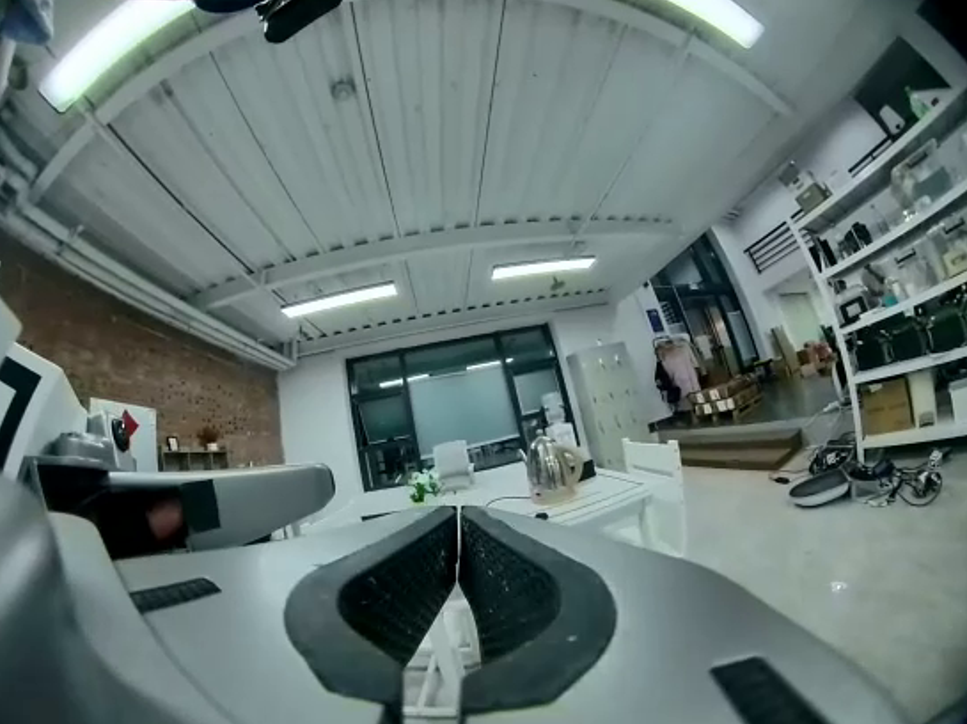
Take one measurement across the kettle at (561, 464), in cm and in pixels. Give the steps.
True size ≈ 18.4 cm
Edge pixels: (527, 474), (582, 459)
Size in the image = sqrt((582 - 527)^2 + (474 - 459)^2) = 57 px
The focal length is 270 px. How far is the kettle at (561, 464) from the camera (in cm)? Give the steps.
Depth = focal length * true size / size in the image = 270 * 18.4 / 57 = 87.2 cm
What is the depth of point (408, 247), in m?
2.252
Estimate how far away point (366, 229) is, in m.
2.103
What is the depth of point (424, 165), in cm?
161.0
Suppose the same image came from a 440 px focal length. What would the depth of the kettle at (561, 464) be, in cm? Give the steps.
Depth = focal length * true size / size in the image = 440 * 18.4 / 57 = 142.0 cm
